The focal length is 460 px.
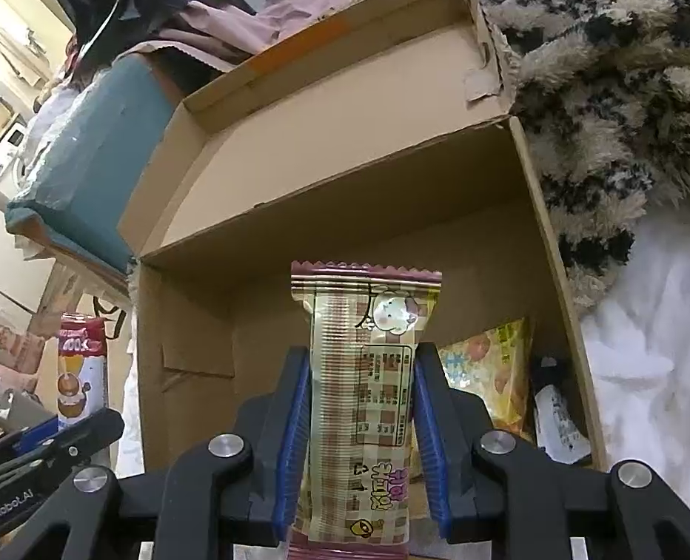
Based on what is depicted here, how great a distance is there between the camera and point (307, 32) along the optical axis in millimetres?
353

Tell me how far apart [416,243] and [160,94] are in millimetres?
723

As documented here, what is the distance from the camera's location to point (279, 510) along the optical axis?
0.070m

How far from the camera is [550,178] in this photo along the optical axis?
281 mm

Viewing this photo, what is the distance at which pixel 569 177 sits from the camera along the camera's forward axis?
0.264 meters

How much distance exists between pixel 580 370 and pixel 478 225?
0.158m

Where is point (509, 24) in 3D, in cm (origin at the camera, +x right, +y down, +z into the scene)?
(11.7, -18.1, 27.4)

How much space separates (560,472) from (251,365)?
334mm

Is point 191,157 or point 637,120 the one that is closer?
point 637,120

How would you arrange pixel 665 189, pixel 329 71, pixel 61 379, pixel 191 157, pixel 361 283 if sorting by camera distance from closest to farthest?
pixel 361 283
pixel 61 379
pixel 665 189
pixel 329 71
pixel 191 157

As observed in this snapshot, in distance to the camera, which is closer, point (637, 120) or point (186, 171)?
point (637, 120)

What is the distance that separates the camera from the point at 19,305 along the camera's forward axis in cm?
216.1

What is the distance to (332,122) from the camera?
29.7cm

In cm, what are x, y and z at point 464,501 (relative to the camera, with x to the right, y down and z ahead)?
(2.0, 3.8, 6.8)

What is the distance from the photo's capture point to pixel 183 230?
1.018 ft

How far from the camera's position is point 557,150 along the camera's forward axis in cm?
27.3

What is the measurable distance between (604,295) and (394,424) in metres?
0.222

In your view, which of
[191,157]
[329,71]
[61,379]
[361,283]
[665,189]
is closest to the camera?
[361,283]

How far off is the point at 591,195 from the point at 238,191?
23.2 cm

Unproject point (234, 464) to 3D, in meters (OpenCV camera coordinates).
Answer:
(-0.020, 0.033, 0.076)

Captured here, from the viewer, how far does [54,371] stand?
6.075 feet

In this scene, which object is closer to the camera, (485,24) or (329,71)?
(485,24)

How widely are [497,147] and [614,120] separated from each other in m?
0.091
